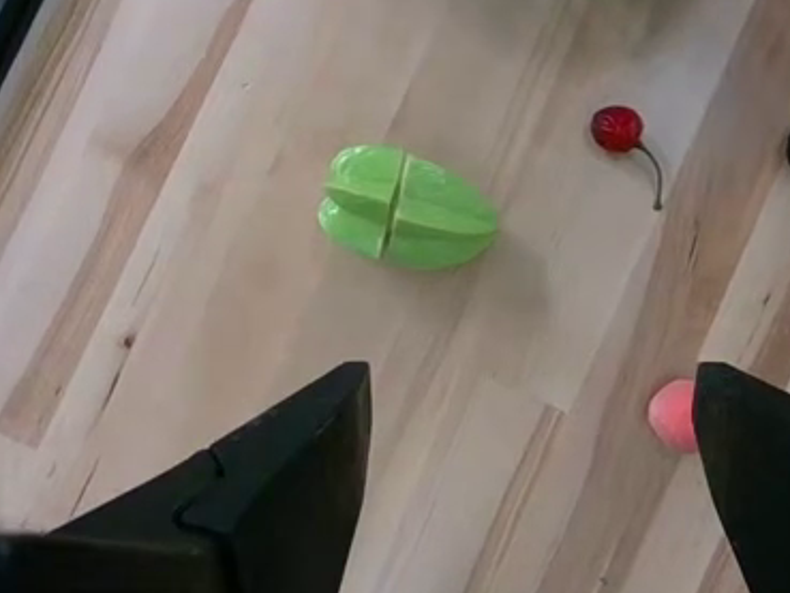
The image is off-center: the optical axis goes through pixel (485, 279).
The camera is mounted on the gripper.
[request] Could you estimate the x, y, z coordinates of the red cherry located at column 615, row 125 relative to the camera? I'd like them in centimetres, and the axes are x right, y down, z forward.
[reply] [6.0, -7.0, 31.6]
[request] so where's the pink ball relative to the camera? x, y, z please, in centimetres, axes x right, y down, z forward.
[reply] [8.4, 5.5, 30.8]
